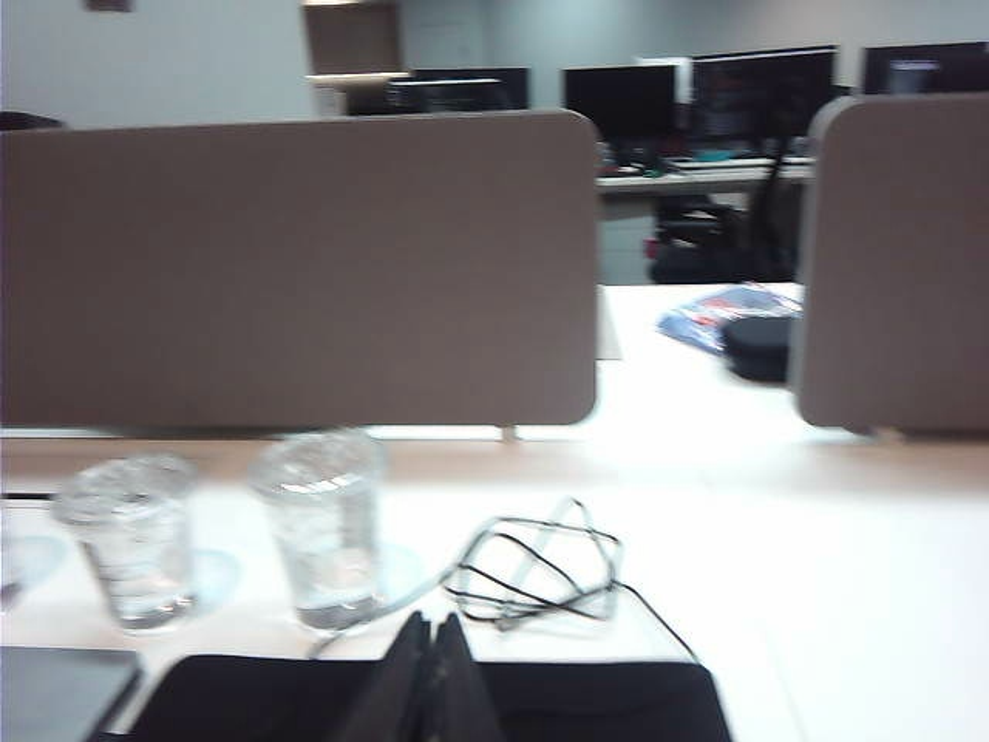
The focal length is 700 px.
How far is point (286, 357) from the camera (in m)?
0.771
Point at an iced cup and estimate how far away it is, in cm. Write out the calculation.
Position in the image: (322, 527)
Endpoints: (303, 435), (369, 613)
Span in the image = sqrt((369 - 303)^2 + (613 - 435)^2) = 190 px
True span: about 14.0 cm
Depth = focal length * true span / span in the image = 700 * 14.0 / 190 = 51.6 cm
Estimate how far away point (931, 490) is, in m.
0.664
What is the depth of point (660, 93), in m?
3.855
